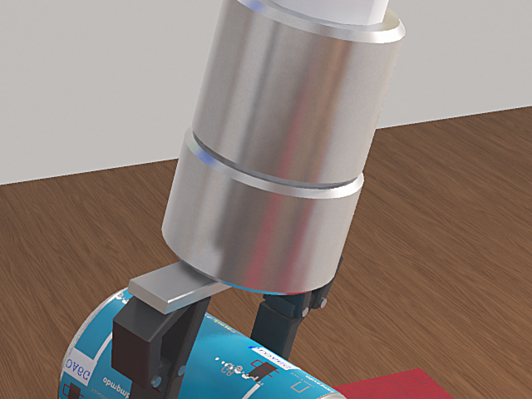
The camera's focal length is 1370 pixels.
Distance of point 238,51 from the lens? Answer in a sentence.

In this image, the depth of point 238,51 is roughly 0.5 m.

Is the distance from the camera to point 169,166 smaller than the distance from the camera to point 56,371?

No

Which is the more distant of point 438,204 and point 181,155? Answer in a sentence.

Comparing point 181,155 and point 438,204, the more distant object is point 438,204.

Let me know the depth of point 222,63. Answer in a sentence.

Point 222,63 has a depth from the camera of 0.5 m.

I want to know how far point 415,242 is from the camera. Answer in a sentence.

Point 415,242 sits 3.8 m from the camera.

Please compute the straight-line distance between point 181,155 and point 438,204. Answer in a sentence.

The estimated distance from point 438,204 to point 181,155 is 3.6 m.

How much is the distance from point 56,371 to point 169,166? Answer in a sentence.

Between point 56,371 and point 169,166, the distance is 1.4 m.

